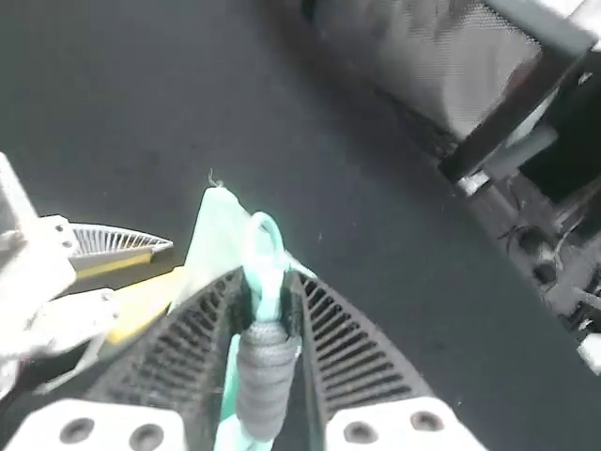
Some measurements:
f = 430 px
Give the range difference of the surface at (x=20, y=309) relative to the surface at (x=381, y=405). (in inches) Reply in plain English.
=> In this image, the surface at (x=20, y=309) is behind the surface at (x=381, y=405) by roughly 3.0 inches.
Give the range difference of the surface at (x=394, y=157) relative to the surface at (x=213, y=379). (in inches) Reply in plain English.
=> In this image, the surface at (x=394, y=157) is behind the surface at (x=213, y=379) by roughly 15.6 inches.
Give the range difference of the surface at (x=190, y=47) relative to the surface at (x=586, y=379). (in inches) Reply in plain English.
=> In this image, the surface at (x=190, y=47) is behind the surface at (x=586, y=379) by roughly 3.0 inches.
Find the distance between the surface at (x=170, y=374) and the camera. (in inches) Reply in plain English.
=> The z-distance from the camera to the surface at (x=170, y=374) is 3.4 inches.
